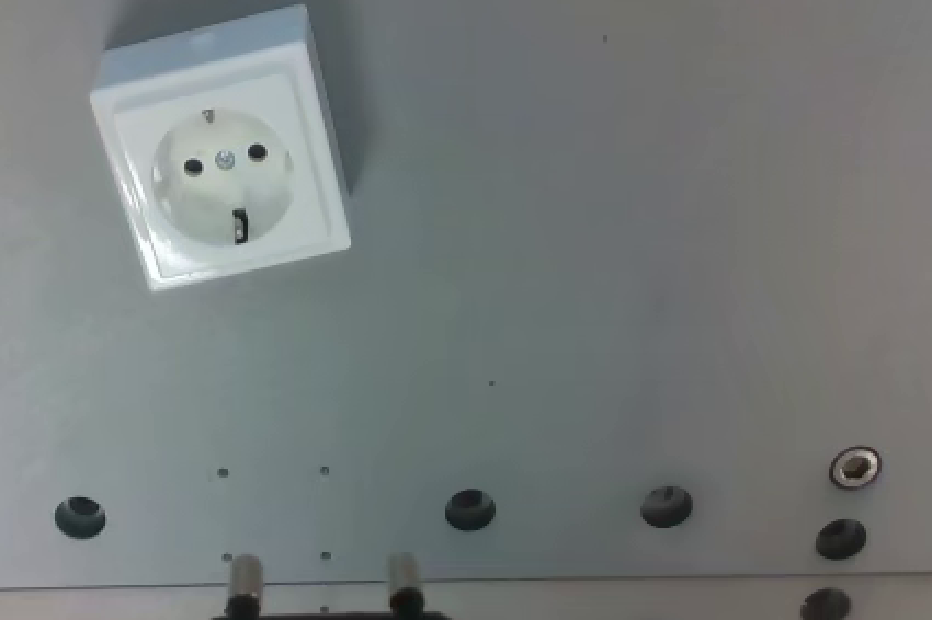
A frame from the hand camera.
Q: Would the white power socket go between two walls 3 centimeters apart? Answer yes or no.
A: no
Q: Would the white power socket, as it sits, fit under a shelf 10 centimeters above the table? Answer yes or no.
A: yes
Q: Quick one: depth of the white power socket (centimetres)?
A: about 38 centimeters
